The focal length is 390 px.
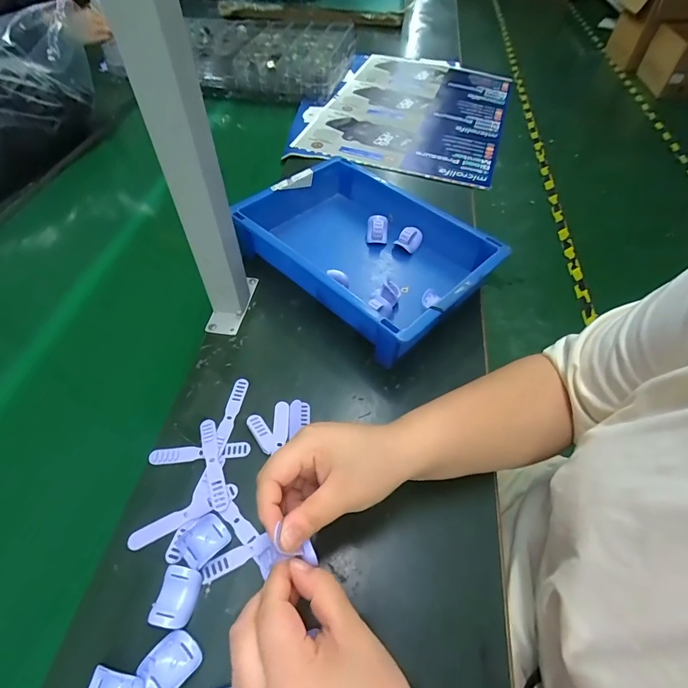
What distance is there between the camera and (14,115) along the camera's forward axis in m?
0.66

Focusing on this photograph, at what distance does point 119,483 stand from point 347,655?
2.498ft

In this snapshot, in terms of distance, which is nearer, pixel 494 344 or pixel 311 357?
pixel 311 357

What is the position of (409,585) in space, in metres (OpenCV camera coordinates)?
(0.058, 0.213, 0.347)

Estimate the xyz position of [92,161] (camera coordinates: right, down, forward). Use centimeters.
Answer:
(-54.1, -39.3, 84.5)

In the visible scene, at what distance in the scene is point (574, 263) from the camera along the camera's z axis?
1.77 metres

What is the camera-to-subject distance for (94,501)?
0.78m

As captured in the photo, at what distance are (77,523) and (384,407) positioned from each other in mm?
692

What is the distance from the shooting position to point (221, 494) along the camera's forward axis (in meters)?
0.35

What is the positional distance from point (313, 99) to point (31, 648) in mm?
1148

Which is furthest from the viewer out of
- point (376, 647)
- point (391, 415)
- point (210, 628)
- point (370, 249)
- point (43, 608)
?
point (43, 608)

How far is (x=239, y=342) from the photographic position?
0.46 m

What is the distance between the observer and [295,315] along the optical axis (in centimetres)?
49.2

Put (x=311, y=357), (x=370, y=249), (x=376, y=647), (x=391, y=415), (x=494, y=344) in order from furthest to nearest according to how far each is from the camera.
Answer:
1. (x=494, y=344)
2. (x=370, y=249)
3. (x=311, y=357)
4. (x=391, y=415)
5. (x=376, y=647)

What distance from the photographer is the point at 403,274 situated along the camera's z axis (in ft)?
1.72

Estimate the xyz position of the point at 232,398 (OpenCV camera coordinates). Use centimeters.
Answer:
(-11.9, 5.9, 41.9)

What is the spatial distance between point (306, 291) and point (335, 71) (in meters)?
0.76

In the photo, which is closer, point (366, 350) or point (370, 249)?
point (366, 350)

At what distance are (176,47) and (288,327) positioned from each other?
28.5cm

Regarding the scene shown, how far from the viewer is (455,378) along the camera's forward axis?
0.46 m

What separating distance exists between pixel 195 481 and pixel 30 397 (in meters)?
0.61

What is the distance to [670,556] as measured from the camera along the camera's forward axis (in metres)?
0.20

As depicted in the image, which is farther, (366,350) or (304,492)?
(366,350)
